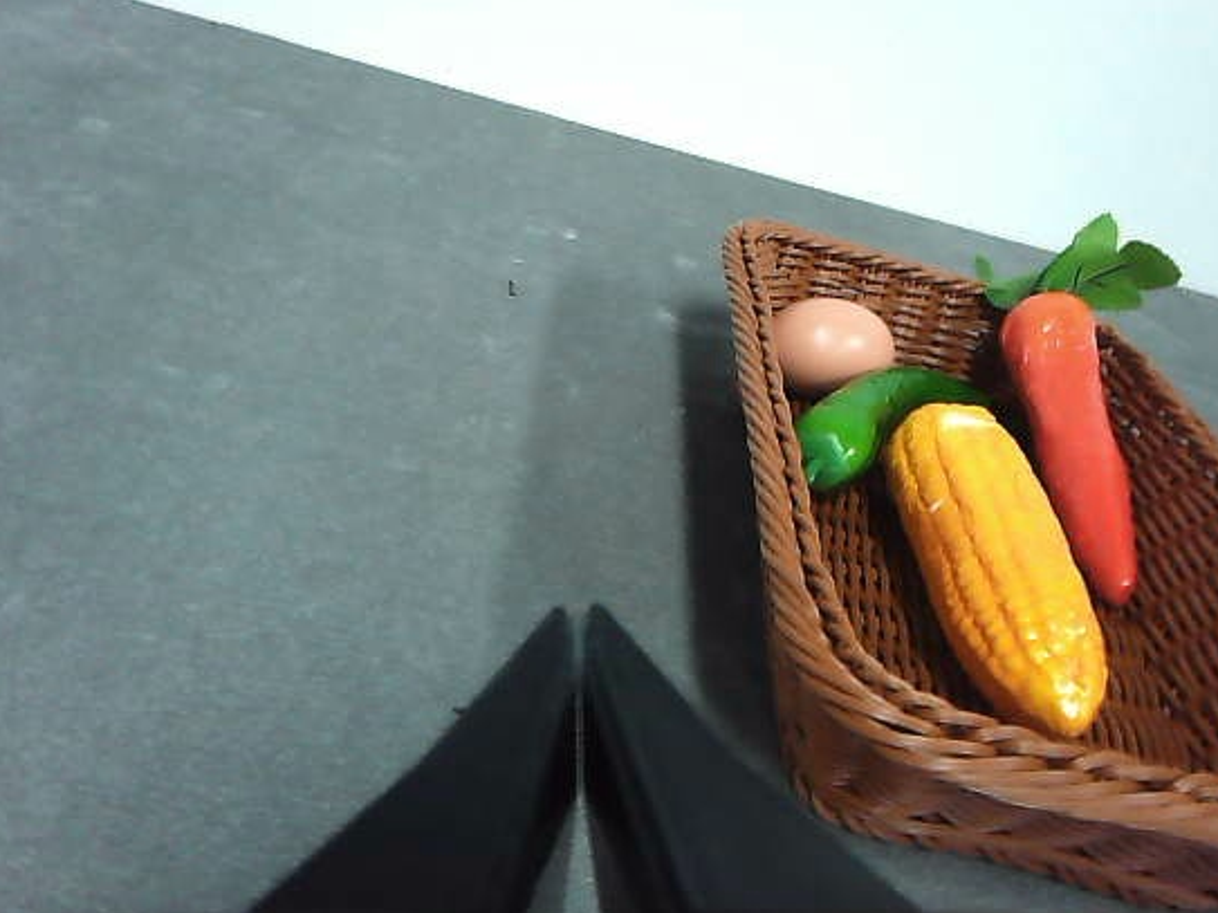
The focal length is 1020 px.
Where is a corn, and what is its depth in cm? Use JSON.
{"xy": [1008, 595], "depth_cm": 29.1}
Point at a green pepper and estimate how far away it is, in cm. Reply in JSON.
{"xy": [844, 431], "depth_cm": 36.4}
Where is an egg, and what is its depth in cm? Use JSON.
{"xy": [835, 342], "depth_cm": 42.6}
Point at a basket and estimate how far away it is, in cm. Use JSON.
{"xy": [1154, 808], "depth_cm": 22.0}
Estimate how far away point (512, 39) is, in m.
0.684
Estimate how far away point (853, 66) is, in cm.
69.5
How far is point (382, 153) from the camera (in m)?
0.571
